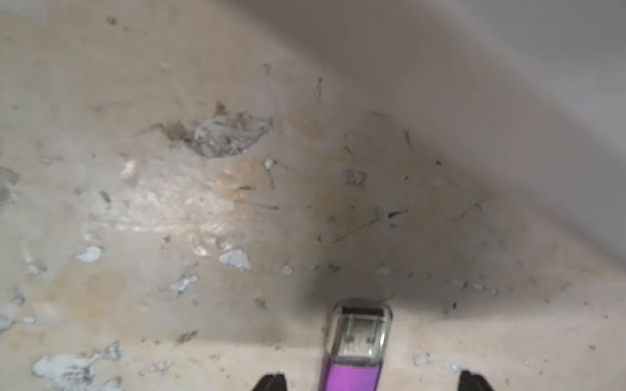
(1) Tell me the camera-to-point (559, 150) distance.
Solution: The camera is 8.7 centimeters from point (559, 150).
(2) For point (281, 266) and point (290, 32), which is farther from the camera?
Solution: Looks like point (281, 266).
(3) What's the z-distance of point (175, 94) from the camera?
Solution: Approximately 8.3 centimeters.
